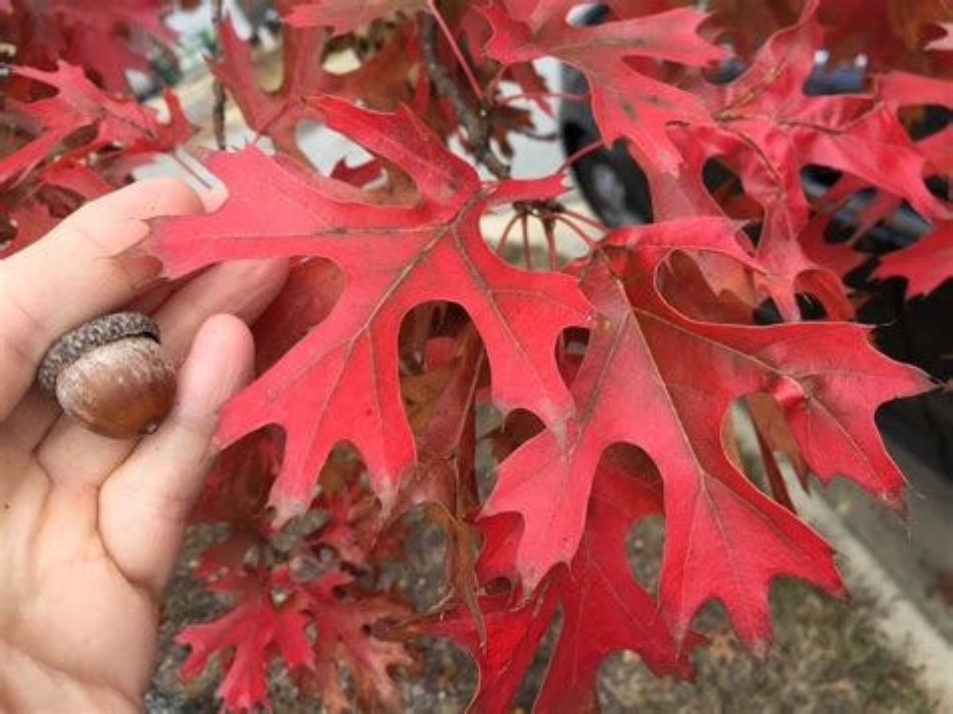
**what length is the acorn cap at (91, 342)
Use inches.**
0.7 inches.

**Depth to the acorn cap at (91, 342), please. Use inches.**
7.6 inches.

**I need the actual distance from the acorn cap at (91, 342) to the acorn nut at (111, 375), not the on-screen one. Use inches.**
0.4 inches.

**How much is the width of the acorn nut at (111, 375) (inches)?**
0.7 inches.

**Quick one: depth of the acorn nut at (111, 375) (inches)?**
7.3 inches.

